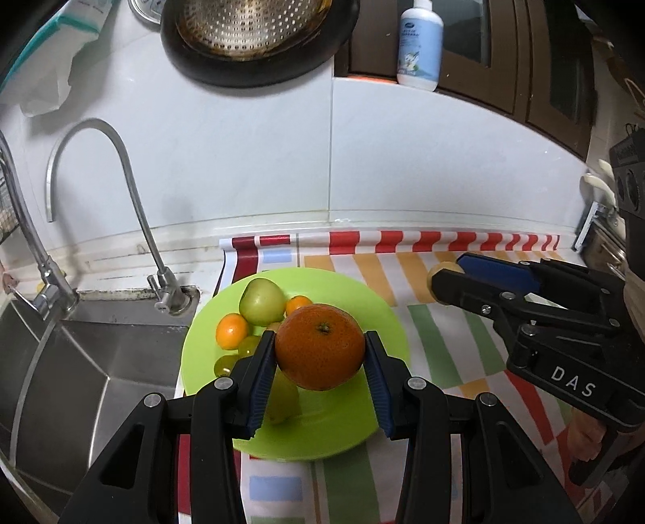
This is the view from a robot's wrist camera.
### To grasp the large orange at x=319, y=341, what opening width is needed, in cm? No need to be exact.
roughly 4 cm

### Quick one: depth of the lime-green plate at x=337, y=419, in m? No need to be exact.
roughly 0.18 m

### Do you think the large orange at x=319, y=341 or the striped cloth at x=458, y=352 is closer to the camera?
the large orange

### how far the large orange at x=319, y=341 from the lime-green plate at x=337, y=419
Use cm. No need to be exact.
roughly 12 cm

